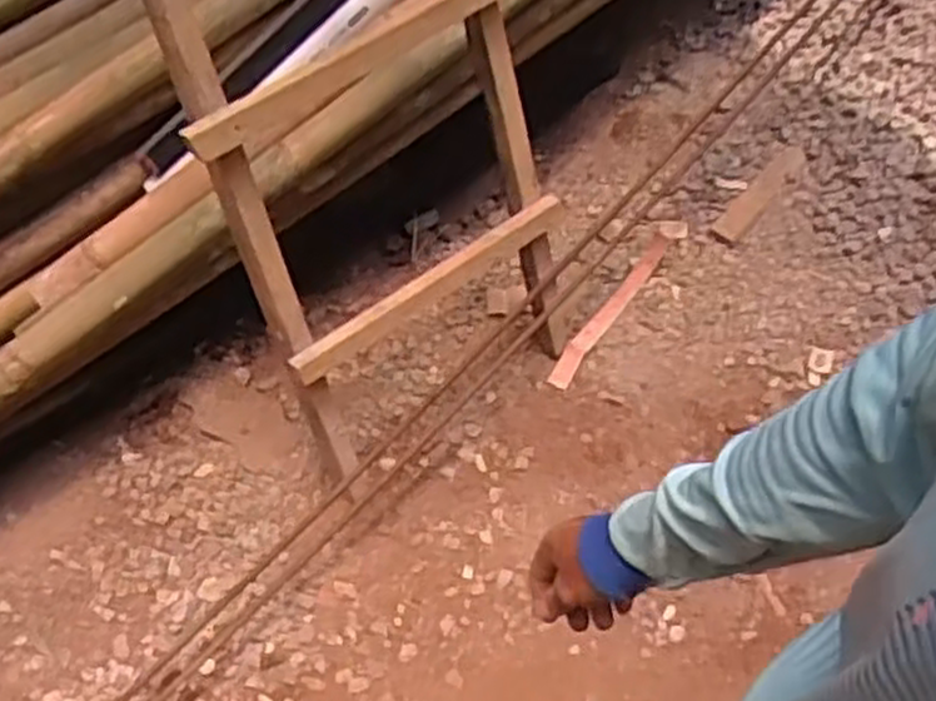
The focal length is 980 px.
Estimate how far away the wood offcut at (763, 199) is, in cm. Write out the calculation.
Opposite edges: (802, 149), (717, 239)
Real span ≈ 20.1 cm
Span in the image = √((802 − 717)² + (239 − 149)²) = 124 px
Distance = focal length × real span ÷ span in the image = 980 × 20.1 ÷ 124 = 158.9 cm
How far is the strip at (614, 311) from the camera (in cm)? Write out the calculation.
Opposite edges: (664, 236), (552, 386)
Real span ≈ 30.5 cm
Span in the image = √((664 − 552)² + (386 − 236)²) = 187 px
Distance = focal length × real span ÷ span in the image = 980 × 30.5 ÷ 187 = 159.8 cm
